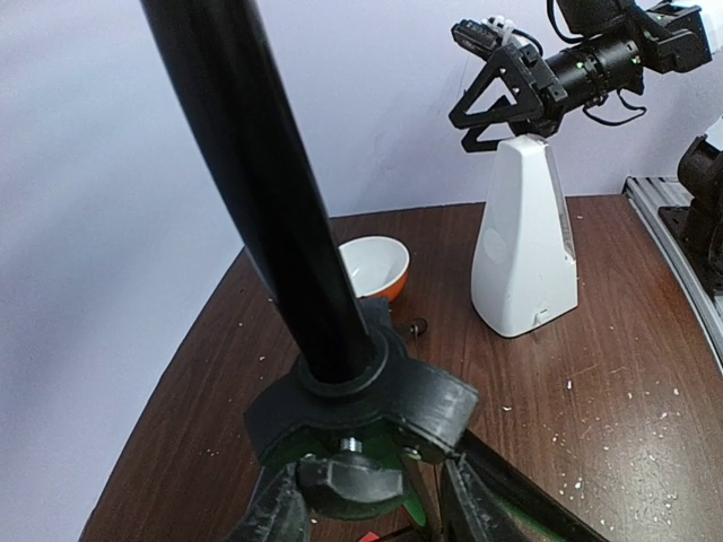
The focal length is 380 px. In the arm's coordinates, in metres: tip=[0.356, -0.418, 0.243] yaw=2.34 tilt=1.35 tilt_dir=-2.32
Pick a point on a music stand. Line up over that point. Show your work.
Music stand: at (264, 204)
Where the gripper would land: (375, 476)
Offset right in the image: about 0.000 m
Offset up in the image: about 0.016 m
Image right, in the arm's axes = (cos(yaw), sin(yaw)) = (cos(2.34), sin(2.34)) = (-0.696, 0.718)
Image up, in the arm's axes = (-sin(yaw), cos(yaw)) = (-0.718, -0.696)
Move = offset right * image right + offset up * image up = 0.000 * (-0.696, 0.718) + 0.016 * (-0.718, -0.696) = (-0.011, -0.011) m
Goal = tip + move = (0.356, -0.418) + (-0.011, -0.011) = (0.345, -0.429) m
Length of the move = sqrt((-0.011)^2 + (-0.011)^2) = 0.016 m
Lined up already (within 0.02 m)? 0.016 < 0.02, so yes
